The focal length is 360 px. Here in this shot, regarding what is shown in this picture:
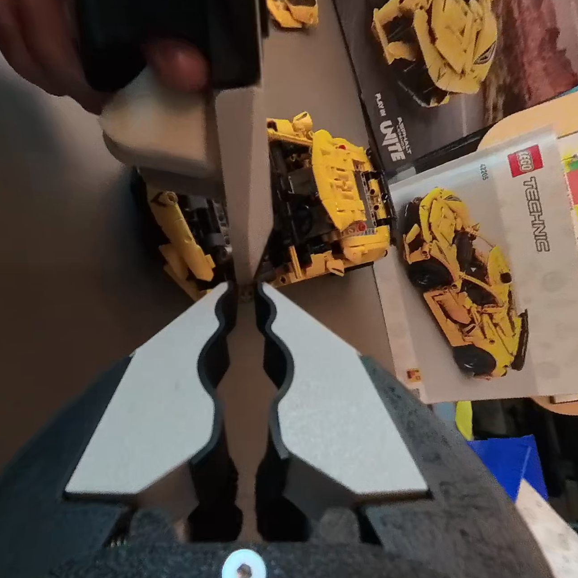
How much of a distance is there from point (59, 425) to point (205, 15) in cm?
12.3

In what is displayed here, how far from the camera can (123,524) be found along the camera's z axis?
0.053m

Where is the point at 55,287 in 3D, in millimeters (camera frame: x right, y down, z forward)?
(-121, 1, 174)

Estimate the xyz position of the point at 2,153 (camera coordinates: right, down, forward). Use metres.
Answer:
(-0.142, -0.065, 0.171)

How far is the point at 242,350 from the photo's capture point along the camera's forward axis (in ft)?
0.873

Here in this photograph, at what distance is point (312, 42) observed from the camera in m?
0.473

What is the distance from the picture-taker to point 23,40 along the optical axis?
140 millimetres

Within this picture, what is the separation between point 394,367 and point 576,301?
188mm

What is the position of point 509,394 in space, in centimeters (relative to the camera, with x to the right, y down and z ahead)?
(24.1, 12.3, 42.2)

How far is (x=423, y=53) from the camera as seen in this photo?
1.654 ft

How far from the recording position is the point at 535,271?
408mm

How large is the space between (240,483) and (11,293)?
0.597 ft

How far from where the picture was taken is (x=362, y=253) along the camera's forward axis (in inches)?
13.58

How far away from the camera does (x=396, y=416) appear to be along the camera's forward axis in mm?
79

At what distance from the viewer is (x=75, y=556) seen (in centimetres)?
4.7
